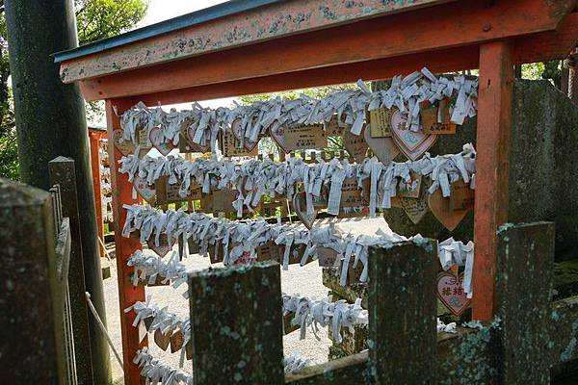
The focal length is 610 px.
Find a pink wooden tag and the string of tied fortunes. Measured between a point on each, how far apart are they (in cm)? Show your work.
Pink wooden tag: at (409, 138), depth ≈ 135.0 cm
String of tied fortunes: at (308, 111), depth ≈ 148.5 cm
Difference across the image ≈ 23.1 cm
Depth difference = 148.5 − 135.0 = 13.5 cm
Straight-line distance = √(difference across the image² + depth difference²) = √(23.1² + 13.5²) = 26.8 cm
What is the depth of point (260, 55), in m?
1.579
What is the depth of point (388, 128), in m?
1.363
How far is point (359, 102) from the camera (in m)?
1.400
